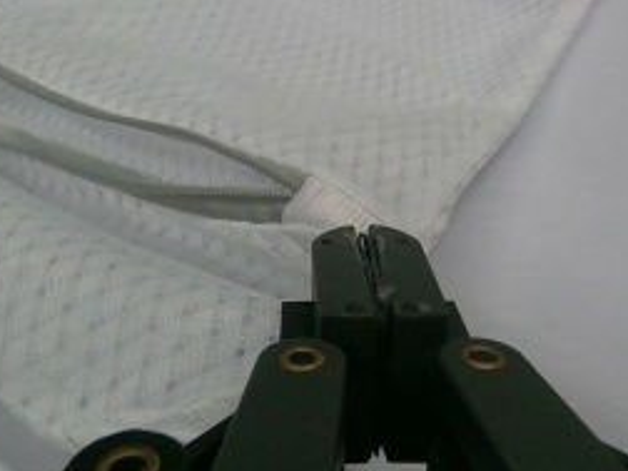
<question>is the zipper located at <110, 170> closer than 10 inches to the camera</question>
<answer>yes</answer>
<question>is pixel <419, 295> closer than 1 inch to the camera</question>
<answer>no</answer>
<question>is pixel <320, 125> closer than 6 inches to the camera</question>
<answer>no</answer>
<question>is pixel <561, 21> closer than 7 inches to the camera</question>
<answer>no</answer>
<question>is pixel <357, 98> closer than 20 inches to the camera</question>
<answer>yes</answer>
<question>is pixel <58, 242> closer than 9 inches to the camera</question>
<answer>yes</answer>
